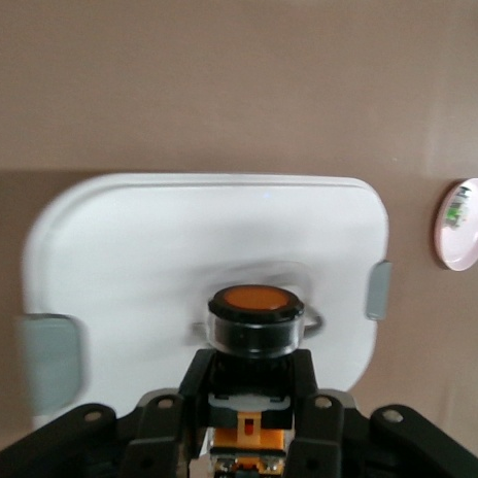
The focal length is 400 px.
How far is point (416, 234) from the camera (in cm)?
71.2
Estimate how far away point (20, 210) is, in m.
0.355
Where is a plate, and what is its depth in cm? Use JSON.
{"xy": [465, 219], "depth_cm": 76.2}
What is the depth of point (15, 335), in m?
0.373
